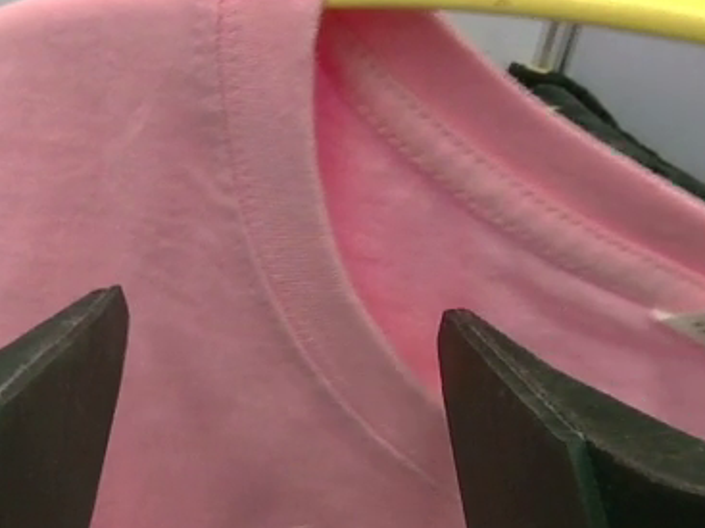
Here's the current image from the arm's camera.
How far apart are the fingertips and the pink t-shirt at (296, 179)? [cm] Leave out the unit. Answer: 3.1
